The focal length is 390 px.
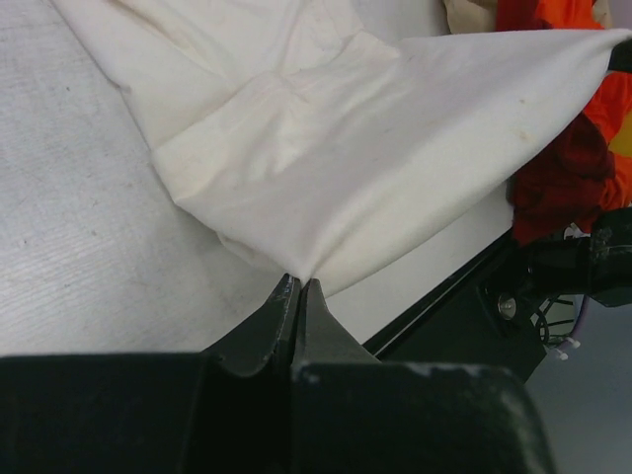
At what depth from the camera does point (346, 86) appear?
0.308 metres

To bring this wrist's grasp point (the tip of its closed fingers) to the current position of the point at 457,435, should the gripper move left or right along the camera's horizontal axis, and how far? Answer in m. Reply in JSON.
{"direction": "right", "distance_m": 0.016}

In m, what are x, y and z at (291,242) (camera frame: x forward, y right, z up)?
(0.154, -0.009, 0.000)

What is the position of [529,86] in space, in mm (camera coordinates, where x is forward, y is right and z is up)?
(205, 115, 83)

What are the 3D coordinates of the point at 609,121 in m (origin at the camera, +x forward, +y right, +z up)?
(0.535, 0.413, 0.167)

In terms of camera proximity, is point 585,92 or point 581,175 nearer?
point 585,92

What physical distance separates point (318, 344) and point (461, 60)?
0.239m

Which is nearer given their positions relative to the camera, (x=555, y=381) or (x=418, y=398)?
(x=418, y=398)

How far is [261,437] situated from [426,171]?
14.7cm

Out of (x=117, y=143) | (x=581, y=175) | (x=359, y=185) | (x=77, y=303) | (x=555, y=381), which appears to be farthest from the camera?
(x=555, y=381)

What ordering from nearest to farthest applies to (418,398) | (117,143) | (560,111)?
(418,398) < (560,111) < (117,143)

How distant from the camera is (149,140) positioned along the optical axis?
0.273m

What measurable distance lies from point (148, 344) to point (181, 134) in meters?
0.145

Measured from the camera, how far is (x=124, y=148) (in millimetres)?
267

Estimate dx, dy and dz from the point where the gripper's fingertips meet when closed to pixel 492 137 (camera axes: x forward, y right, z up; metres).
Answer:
(0.042, 0.093, 0.068)

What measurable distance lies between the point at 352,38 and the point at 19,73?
0.268 metres

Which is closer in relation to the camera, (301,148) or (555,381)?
(301,148)

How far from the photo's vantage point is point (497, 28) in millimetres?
379

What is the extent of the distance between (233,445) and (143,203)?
249 millimetres

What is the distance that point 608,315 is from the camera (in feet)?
1.694

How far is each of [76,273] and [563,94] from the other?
0.304 m

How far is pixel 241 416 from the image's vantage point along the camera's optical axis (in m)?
0.050

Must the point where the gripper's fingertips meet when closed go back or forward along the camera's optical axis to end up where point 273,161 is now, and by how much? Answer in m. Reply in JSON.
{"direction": "forward", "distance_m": 0.118}

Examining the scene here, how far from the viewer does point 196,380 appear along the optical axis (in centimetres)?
3.4

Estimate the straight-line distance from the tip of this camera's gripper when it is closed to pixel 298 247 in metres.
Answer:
0.015

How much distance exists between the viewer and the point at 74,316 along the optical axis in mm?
238

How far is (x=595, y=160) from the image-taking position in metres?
0.369
